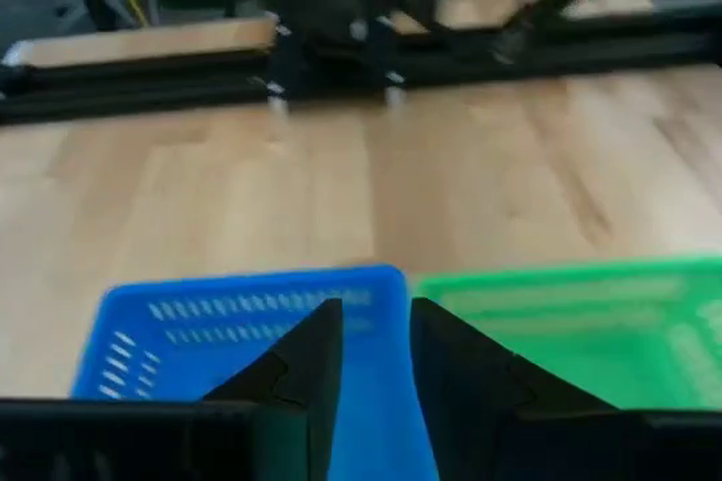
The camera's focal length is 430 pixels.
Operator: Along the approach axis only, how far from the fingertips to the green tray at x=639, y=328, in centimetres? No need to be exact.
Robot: about 11 centimetres
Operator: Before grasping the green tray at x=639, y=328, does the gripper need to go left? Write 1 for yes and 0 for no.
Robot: 0
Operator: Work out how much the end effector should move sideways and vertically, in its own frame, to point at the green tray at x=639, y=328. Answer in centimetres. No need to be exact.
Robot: right by 16 centimetres / down by 7 centimetres
